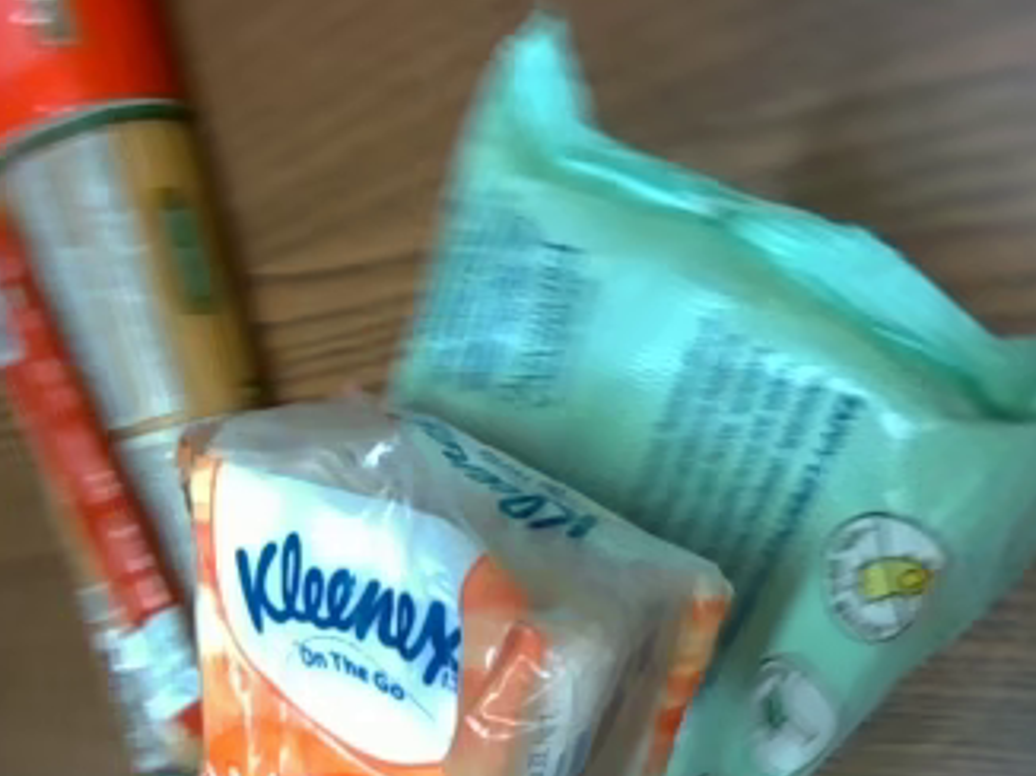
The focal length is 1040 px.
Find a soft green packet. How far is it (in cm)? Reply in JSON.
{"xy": [688, 341], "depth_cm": 10.3}
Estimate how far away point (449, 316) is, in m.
0.12
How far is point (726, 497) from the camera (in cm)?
10.4
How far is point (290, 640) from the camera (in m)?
0.10
